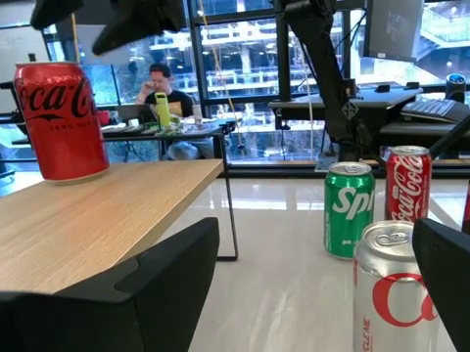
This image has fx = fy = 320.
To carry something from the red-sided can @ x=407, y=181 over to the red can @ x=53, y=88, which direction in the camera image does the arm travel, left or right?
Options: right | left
left
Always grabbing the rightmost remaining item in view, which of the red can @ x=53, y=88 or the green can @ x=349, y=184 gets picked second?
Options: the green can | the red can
the red can
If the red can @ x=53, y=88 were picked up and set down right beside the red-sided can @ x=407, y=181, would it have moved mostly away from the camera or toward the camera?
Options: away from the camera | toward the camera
away from the camera
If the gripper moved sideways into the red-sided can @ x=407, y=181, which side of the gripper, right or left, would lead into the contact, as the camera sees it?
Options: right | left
right
